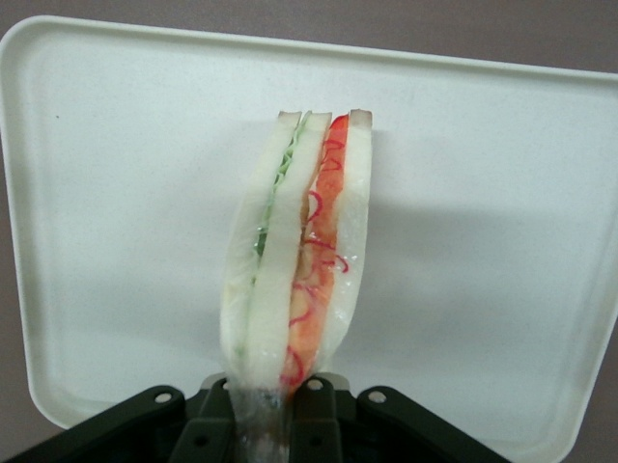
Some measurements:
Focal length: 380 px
- How far from the camera would you say the tray seen at (484, 192) is? Roughly is fine.
- 0.23 m.
- How far from the camera would you say the point at (89, 437) is? Roughly is fine.
- 0.09 m.
- How far from the camera would you say the sandwich seen at (294, 242) is? Roughly is fine.
- 0.13 m.
- How far from the camera would you say the point at (117, 24) is? Roughly is fine.
- 0.20 m.
- How far from the camera would you say the point at (427, 397) is? Roughly is fine.
- 0.26 m.
- How far from the camera would you say the point at (585, 260) is? Roughly is fine.
- 0.23 m.
- Quick sanity check: the point at (149, 34) more than 0.4 m out from the camera? Reply YES or NO.
- NO.
- Looking at this photo, is the point at (482, 257) farther from the camera than the point at (294, 402)? Reply YES or NO.
- YES.
